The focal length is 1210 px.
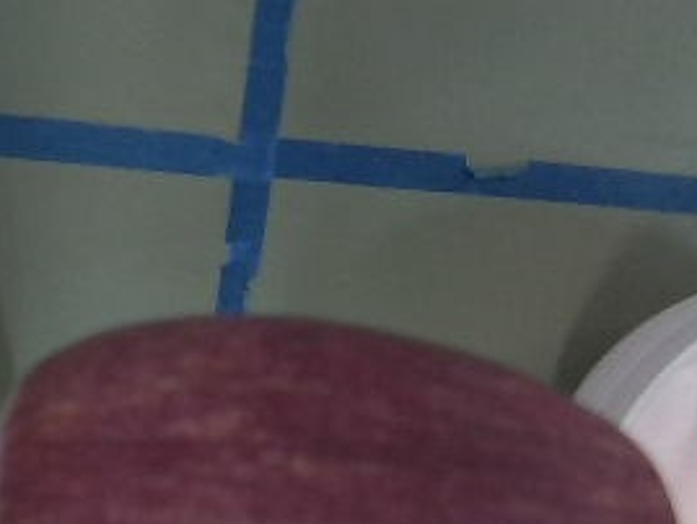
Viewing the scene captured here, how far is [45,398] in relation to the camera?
0.397 feet

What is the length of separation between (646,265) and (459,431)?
225mm

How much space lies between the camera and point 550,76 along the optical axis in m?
0.31

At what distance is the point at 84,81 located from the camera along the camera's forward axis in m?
0.28

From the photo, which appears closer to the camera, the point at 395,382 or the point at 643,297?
the point at 395,382

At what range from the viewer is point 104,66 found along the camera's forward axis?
0.28 metres

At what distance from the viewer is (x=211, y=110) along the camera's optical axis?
0.947 feet

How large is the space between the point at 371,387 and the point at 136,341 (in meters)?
0.03

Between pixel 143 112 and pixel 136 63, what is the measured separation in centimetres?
1.1

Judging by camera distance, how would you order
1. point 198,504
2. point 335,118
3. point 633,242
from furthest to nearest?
point 633,242 → point 335,118 → point 198,504

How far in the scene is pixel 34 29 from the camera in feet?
0.89

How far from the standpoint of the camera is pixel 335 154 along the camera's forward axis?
0.986ft

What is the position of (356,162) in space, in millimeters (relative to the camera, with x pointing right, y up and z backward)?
(2, 24, -303)

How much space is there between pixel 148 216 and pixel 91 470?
18.3 centimetres

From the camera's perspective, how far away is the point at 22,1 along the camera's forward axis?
27.0cm

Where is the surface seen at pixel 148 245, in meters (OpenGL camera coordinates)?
(-0.048, 0.004, -0.291)

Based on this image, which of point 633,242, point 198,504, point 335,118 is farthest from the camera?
point 633,242

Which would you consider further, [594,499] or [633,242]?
[633,242]

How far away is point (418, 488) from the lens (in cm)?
11.4

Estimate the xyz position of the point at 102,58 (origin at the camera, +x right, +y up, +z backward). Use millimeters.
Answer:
(-57, 47, -278)

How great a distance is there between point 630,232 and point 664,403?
0.154 feet

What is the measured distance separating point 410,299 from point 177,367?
0.20 meters
